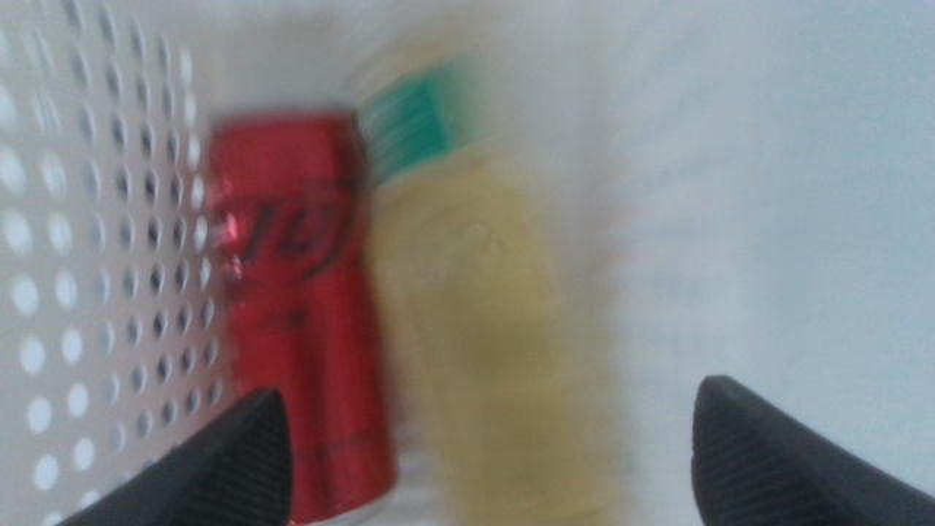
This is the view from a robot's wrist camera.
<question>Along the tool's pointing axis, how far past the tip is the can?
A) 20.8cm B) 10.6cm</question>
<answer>B) 10.6cm</answer>
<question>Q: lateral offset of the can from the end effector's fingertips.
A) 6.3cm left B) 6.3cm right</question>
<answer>A) 6.3cm left</answer>
